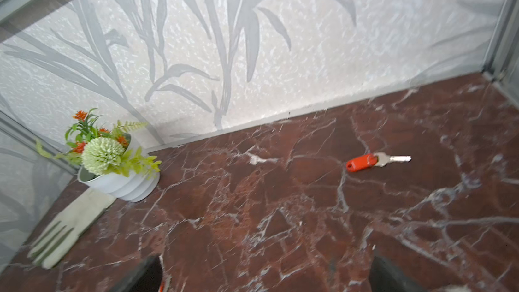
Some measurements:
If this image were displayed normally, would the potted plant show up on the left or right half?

left

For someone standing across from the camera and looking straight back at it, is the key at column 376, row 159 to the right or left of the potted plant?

left

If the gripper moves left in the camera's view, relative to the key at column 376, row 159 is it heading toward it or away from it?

away from it

